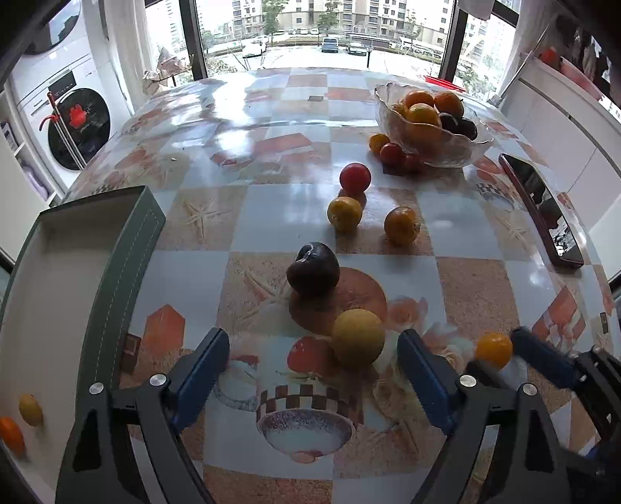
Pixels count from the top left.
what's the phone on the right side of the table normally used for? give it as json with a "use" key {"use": "making calls and sending messages"}
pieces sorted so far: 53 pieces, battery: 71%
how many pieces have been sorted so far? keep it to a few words 53 pieces
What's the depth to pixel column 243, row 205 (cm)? 16.9 cm
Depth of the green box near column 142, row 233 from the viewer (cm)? 13.3 cm
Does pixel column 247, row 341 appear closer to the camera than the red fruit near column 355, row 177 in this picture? Yes
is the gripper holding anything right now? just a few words nothing, its fingers are open
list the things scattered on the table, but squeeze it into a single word fruit
